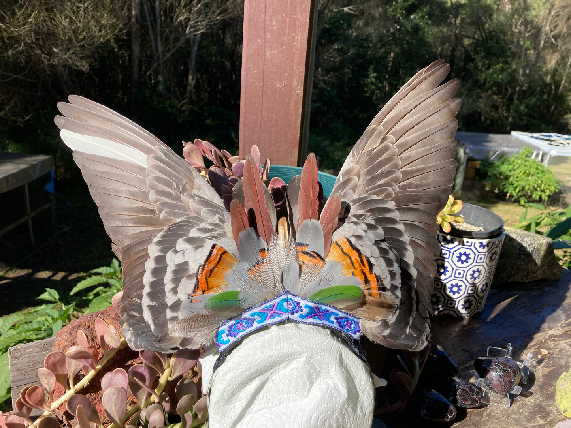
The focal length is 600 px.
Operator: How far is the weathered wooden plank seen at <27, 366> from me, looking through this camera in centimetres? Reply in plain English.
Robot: Looks like 77.2 centimetres.
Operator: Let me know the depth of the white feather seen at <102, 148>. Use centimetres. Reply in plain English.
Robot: 70.3 centimetres.
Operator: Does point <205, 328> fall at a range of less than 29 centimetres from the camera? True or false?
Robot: False.
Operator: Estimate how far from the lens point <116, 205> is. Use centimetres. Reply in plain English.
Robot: I'd estimate 70.0 centimetres.
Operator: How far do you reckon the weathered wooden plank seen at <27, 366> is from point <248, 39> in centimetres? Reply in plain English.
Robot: approx 57.7 centimetres
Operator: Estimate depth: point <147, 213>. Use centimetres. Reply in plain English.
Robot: It's about 69.5 centimetres away.
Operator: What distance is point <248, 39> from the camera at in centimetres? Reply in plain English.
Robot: Around 95.0 centimetres.
